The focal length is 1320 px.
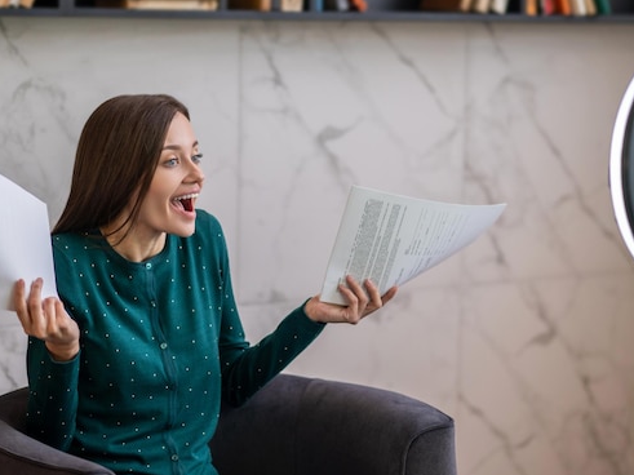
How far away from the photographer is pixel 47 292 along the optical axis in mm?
1822

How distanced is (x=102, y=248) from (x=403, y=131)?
3.63 feet

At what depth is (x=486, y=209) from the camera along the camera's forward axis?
6.57ft

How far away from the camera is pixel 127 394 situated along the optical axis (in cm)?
201

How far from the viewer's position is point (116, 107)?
2004 mm

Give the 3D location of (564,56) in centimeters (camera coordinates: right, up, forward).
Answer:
(60, 44, 318)

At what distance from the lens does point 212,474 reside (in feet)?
7.04

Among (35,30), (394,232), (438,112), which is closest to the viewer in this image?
(394,232)

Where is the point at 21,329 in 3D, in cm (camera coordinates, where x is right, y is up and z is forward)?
(-57, -18, 255)

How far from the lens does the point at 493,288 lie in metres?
3.16

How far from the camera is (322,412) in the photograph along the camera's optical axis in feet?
7.26

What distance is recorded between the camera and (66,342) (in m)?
1.85

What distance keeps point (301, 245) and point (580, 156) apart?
803mm

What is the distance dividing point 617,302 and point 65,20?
161 centimetres

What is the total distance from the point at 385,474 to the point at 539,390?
127 cm

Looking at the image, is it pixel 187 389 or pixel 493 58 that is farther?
pixel 493 58

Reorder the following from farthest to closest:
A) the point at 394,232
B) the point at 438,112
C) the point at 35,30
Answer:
the point at 438,112, the point at 35,30, the point at 394,232

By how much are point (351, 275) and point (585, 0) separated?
133 cm

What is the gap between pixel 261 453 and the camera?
2.26 m

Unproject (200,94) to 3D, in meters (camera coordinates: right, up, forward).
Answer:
(-0.24, 0.29, 2.69)

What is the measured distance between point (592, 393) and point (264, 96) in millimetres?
1223

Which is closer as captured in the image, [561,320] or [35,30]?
[35,30]

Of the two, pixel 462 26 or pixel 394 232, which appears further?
pixel 462 26
